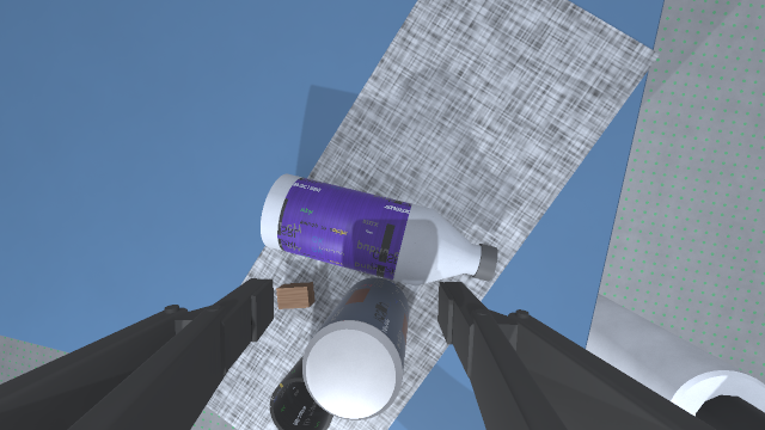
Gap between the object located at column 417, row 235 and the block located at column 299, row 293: 1.4 inches
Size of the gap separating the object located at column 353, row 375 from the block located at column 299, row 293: 1.2 inches
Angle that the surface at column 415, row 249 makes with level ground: 3 degrees
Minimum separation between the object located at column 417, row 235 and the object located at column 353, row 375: 0.4 inches
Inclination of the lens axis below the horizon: 83 degrees
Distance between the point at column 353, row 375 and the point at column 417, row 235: 4.2 inches
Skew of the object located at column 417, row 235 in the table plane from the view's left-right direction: 13 degrees
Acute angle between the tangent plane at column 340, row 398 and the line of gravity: 90 degrees
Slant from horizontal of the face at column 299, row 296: 0 degrees
